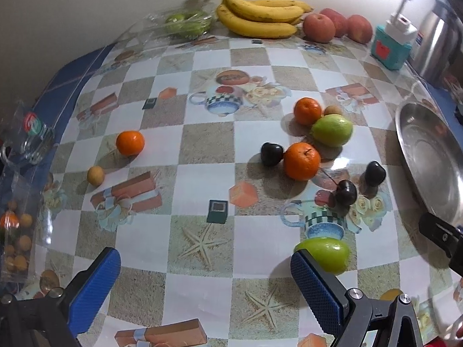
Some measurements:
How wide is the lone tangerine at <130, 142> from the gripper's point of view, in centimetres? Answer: 3.7
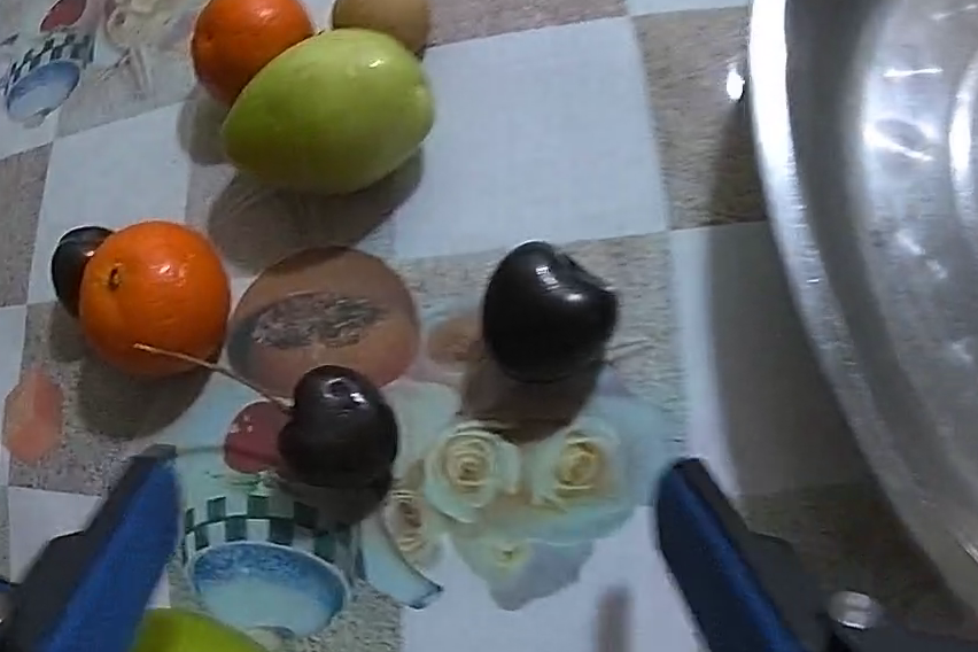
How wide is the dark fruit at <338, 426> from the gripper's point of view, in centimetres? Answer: 2.6
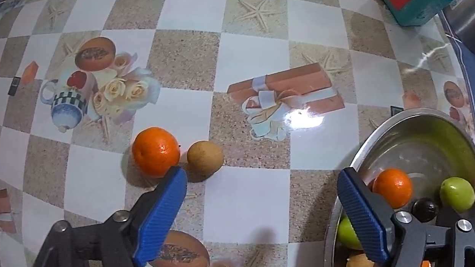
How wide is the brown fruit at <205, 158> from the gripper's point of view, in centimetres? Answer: 2.6
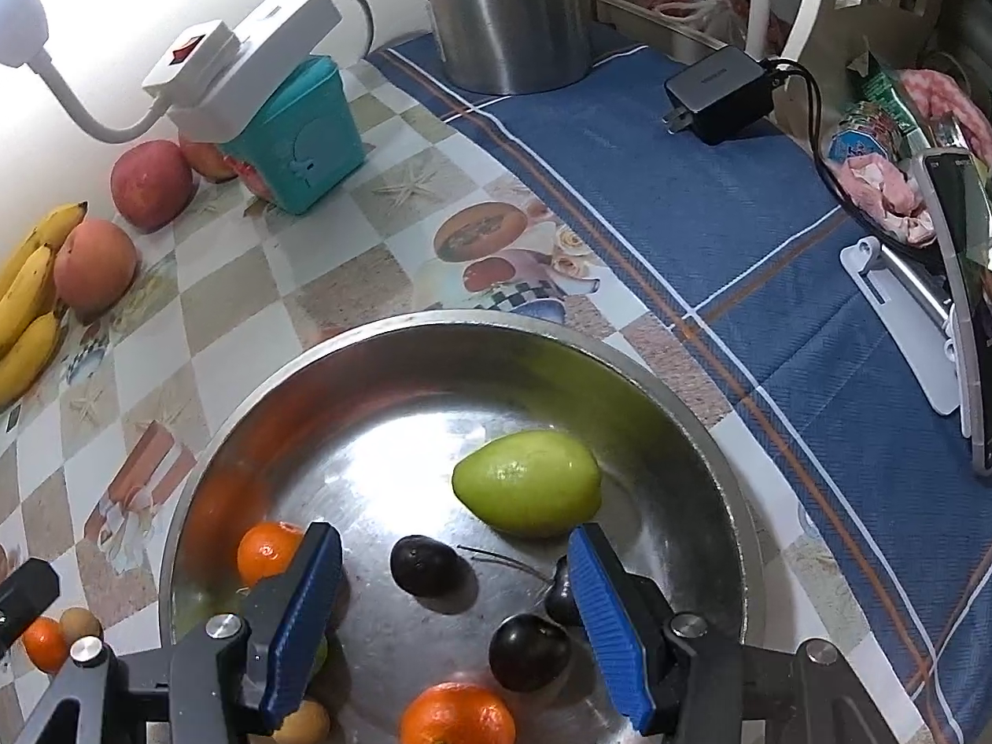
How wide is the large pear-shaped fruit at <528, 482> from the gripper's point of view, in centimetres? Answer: 5.4
